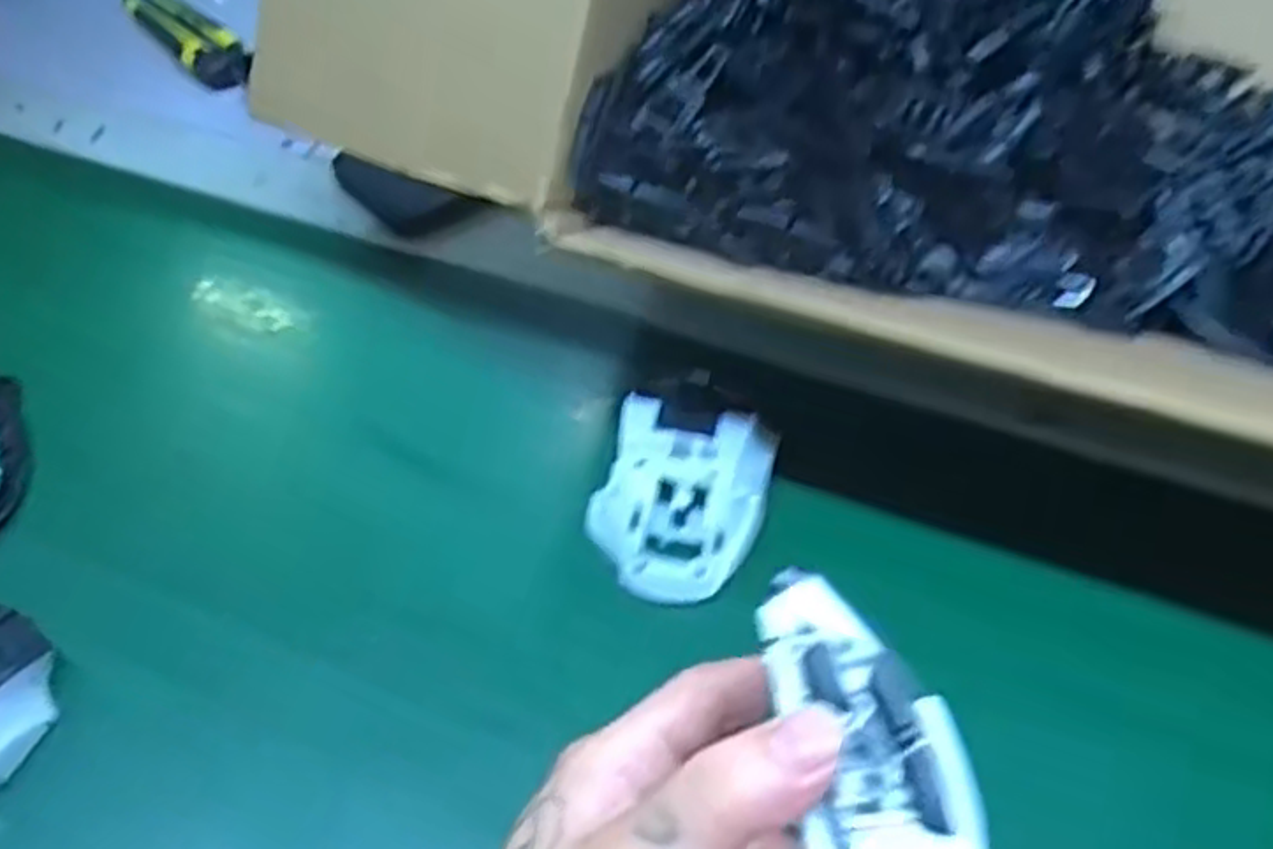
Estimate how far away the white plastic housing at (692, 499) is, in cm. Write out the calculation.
Opposite edges: (724, 410), (684, 604)
Physical size ≈ 8.0 cm
Apparent size = √((724 − 684)² + (604 − 410)²) = 198 px
Focal length ≈ 1040 px
Distance from the camera = focal length × physical size / apparent size = 1040 × 8.0 / 198 = 42.0 cm
